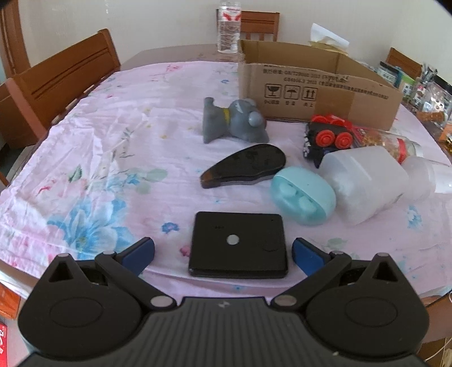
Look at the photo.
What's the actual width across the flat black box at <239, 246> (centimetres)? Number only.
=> 6.7
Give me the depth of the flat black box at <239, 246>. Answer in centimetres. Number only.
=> 14.1
